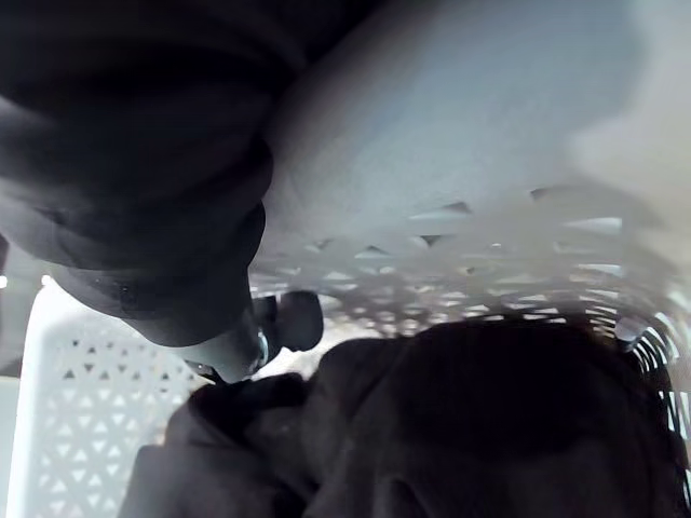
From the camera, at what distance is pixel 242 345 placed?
9.3cm

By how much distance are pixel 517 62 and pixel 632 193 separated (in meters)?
0.041

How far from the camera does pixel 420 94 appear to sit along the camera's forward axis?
0.175 feet

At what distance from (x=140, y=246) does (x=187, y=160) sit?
1.9 cm

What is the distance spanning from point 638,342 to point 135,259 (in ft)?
0.576

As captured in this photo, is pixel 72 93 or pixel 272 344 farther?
pixel 272 344

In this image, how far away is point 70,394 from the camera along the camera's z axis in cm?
15.6

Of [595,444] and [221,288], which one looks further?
[595,444]

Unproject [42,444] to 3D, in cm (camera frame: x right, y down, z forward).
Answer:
(-13.4, 7.9, 14.6)

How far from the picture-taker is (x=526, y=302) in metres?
0.118

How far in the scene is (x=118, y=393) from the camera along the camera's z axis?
0.169 metres

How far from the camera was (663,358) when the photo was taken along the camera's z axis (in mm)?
115

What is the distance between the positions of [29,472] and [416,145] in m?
0.205

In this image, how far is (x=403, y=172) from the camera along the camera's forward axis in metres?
0.069

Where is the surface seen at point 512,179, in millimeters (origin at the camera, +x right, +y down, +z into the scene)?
(36, -19, 66)

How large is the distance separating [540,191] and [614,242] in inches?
1.23

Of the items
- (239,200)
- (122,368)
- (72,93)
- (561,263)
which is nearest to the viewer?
(72,93)

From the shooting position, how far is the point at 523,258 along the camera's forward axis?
0.091 metres

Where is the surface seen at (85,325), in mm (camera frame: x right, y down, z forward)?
(-118, 25, 154)

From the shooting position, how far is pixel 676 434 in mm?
117

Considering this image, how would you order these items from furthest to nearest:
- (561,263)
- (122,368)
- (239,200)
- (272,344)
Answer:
(122,368), (272,344), (561,263), (239,200)

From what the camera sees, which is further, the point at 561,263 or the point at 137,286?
the point at 561,263

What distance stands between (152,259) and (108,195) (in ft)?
0.052
